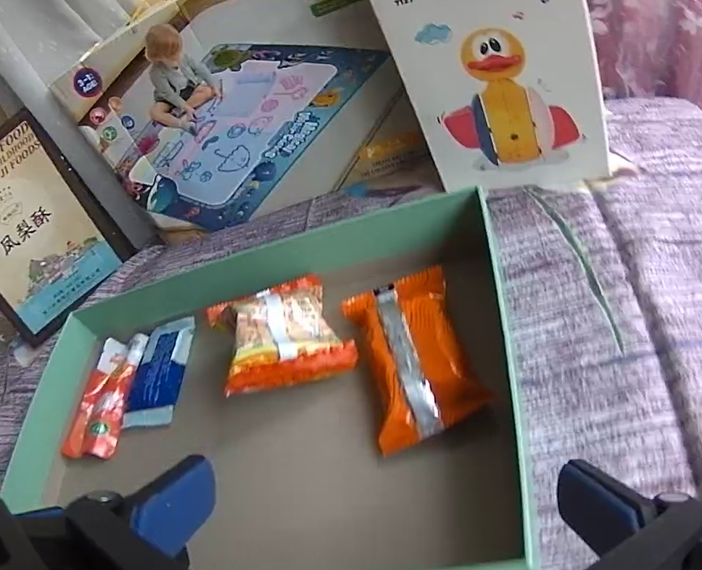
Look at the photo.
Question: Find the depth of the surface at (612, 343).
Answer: 11.1 inches

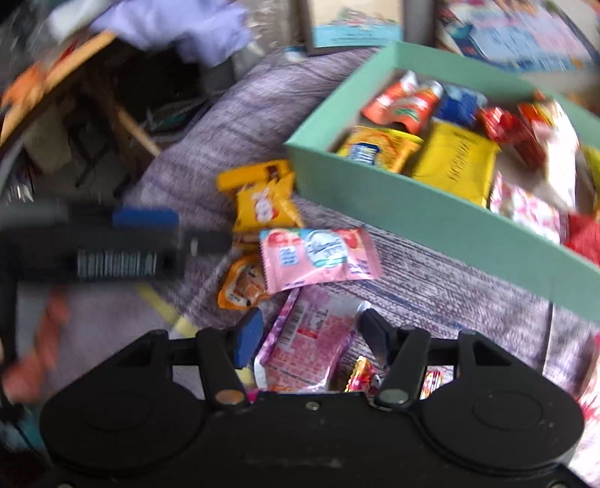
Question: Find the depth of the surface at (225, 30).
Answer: 8.7 inches

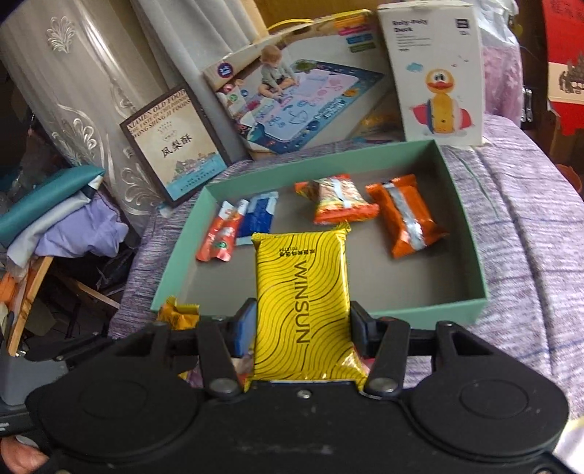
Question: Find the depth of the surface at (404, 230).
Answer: 11.5 inches

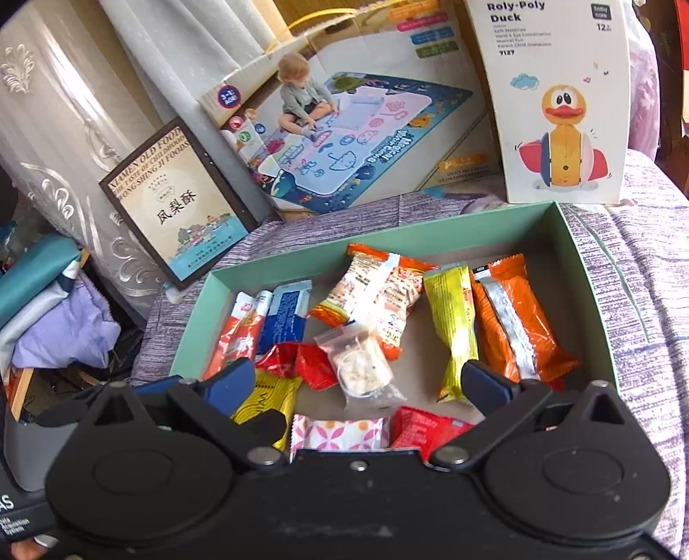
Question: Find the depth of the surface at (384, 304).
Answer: 10.2 inches

